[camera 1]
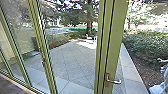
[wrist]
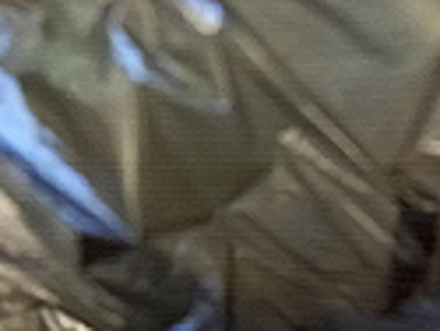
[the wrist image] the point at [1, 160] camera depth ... 11 cm
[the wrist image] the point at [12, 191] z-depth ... 11 cm
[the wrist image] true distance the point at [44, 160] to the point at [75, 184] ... 2 cm
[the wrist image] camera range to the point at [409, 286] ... 13 cm
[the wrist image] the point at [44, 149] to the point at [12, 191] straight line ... 4 cm
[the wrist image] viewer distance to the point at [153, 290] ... 13 cm
